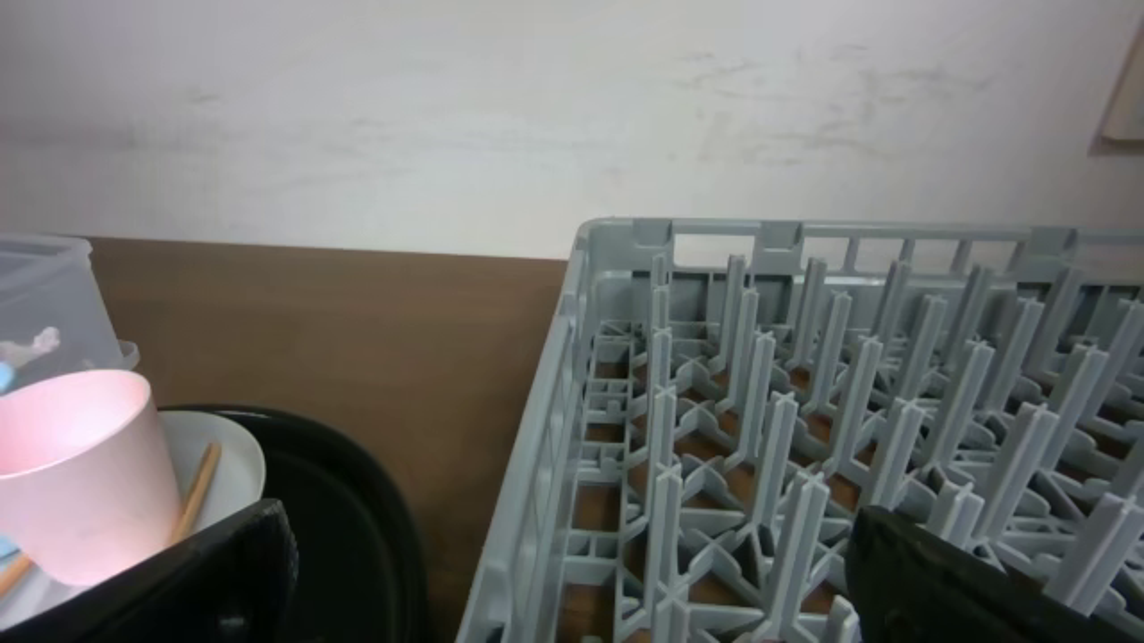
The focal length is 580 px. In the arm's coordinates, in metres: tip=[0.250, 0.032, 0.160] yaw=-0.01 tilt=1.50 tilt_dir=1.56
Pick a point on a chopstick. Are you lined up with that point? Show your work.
Chopstick: pixel (211, 454)
Going straight down, the gripper lands: below the picture
Offset right in the picture ≈ -0.218 m
Offset up in the picture ≈ 0.197 m
Picture right, in the arm's axes = (cos(yaw), sin(yaw)) = (cos(-0.01), sin(-0.01)) = (1.000, -0.010)
Picture up, in the arm's axes = (-sin(yaw), cos(yaw)) = (0.010, 1.000)
Move = offset right * picture right + offset up * picture up = -0.218 * (1.000, -0.010) + 0.197 * (0.010, 1.000) = (-0.216, 0.199) m
Target = tip + move = (0.250, 0.032) + (-0.216, 0.199) = (0.034, 0.231) m
Distance to move = sqrt((-0.216)^2 + 0.199^2) = 0.294 m
Lined up (within 0.02 m)? 0.294 >= 0.02, so no
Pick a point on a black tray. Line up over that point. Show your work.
Black tray: pixel (360, 595)
Going straight down, the gripper lands: below the picture
Offset right in the picture ≈ -0.105 m
Offset up in the picture ≈ 0.114 m
Picture right, in the arm's axes = (cos(yaw), sin(yaw)) = (cos(-0.01), sin(-0.01)) = (1.000, -0.010)
Picture up, in the arm's axes = (-sin(yaw), cos(yaw)) = (0.010, 1.000)
Move = offset right * picture right + offset up * picture up = -0.105 * (1.000, -0.010) + 0.114 * (0.010, 1.000) = (-0.104, 0.115) m
Target = tip + move = (0.250, 0.032) + (-0.104, 0.115) = (0.146, 0.147) m
Distance to move = sqrt((-0.104)^2 + 0.115^2) = 0.155 m
Lined up before moving (within 0.02 m)? 0.155 >= 0.02, so no
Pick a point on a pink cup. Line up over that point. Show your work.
Pink cup: pixel (90, 488)
Going straight down, the gripper lands: below the picture
Offset right in the picture ≈ -0.217 m
Offset up in the picture ≈ 0.122 m
Picture right, in the arm's axes = (cos(yaw), sin(yaw)) = (cos(-0.01), sin(-0.01)) = (1.000, -0.010)
Picture up, in the arm's axes = (-sin(yaw), cos(yaw)) = (0.010, 1.000)
Move = offset right * picture right + offset up * picture up = -0.217 * (1.000, -0.010) + 0.122 * (0.010, 1.000) = (-0.216, 0.124) m
Target = tip + move = (0.250, 0.032) + (-0.216, 0.124) = (0.034, 0.156) m
Distance to move = sqrt((-0.216)^2 + 0.124^2) = 0.249 m
Lined up before moving (within 0.02 m)? 0.249 >= 0.02, so no
